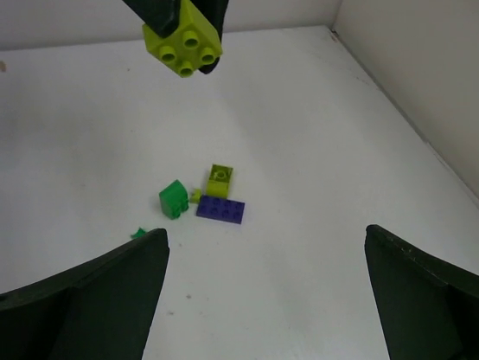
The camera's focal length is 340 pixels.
First claim: the purple brick @ <212, 208> is closer to the camera than the lime green lego @ <193, 48>. Second claim: the lime green lego @ <193, 48> is closer to the camera than the purple brick @ <212, 208>. Which should be accepted, the first claim or the second claim? The second claim.
Suppose the purple brick @ <212, 208> and the lime green lego @ <193, 48> were shifted, keeping their distances from the camera, so it looked straight through both. Which would be in front, the lime green lego @ <193, 48> or the purple brick @ <212, 208>? The lime green lego.
Discarding the one that sits higher in the picture, which of the purple brick @ <212, 208> or the lime green lego @ <193, 48> is kept? The purple brick.
